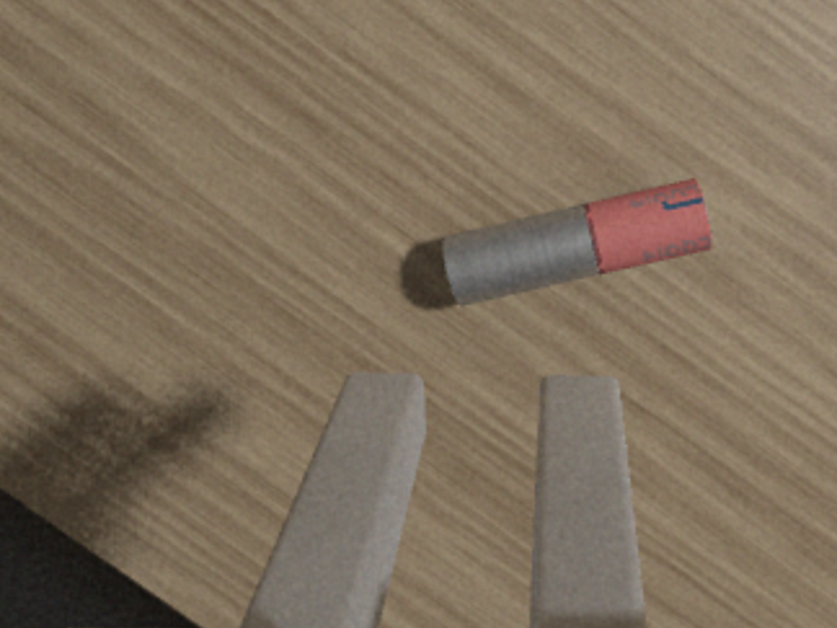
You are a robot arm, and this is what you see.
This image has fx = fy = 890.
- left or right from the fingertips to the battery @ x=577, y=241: Right
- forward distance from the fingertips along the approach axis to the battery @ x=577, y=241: 92 mm
